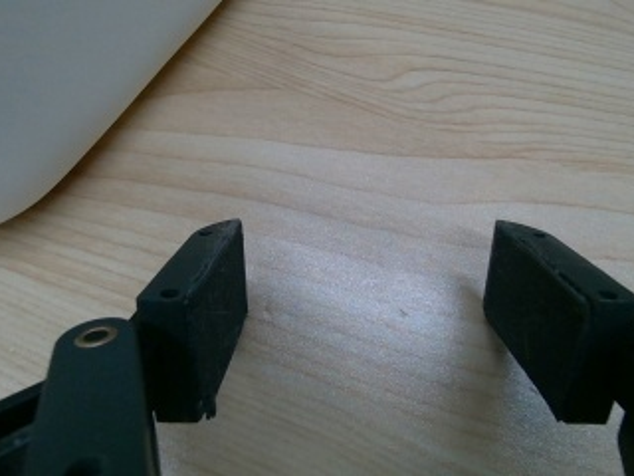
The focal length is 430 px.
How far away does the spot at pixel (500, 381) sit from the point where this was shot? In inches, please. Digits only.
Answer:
3.8
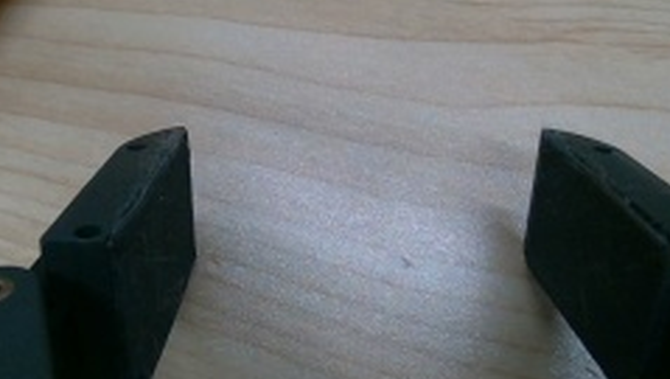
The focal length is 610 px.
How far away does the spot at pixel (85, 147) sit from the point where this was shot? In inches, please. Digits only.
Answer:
4.5
